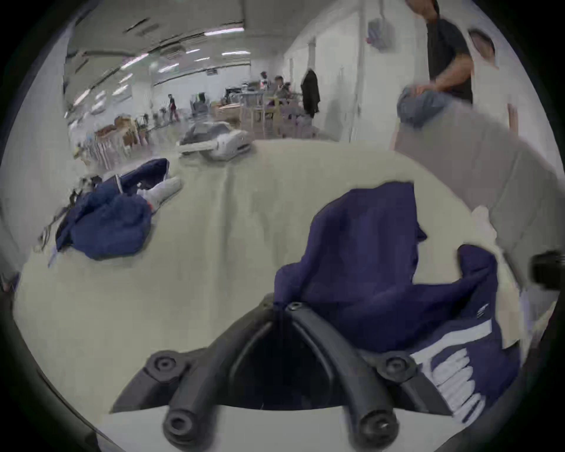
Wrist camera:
depth check: the surface at (350, 103) vs the surface at (197, 214), which is farther
(A) the surface at (350, 103)
(B) the surface at (197, 214)
A
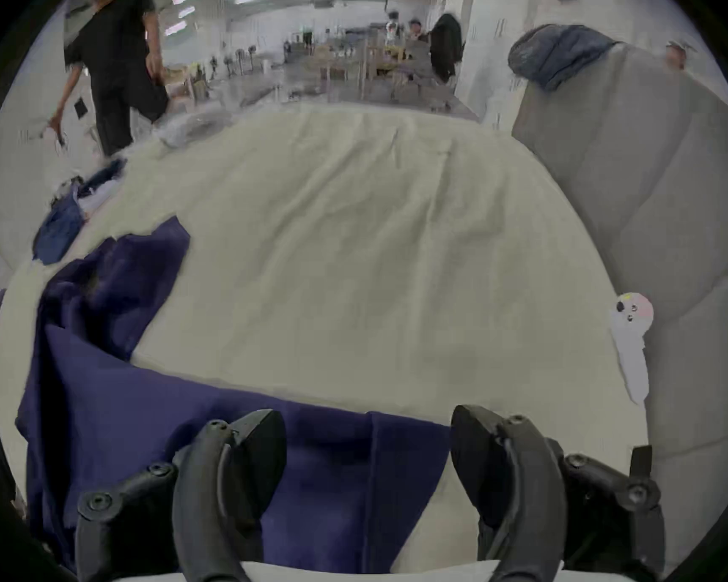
depth check: the surface at (164, 255) vs the surface at (273, 419), which is farther
(A) the surface at (164, 255)
(B) the surface at (273, 419)
A
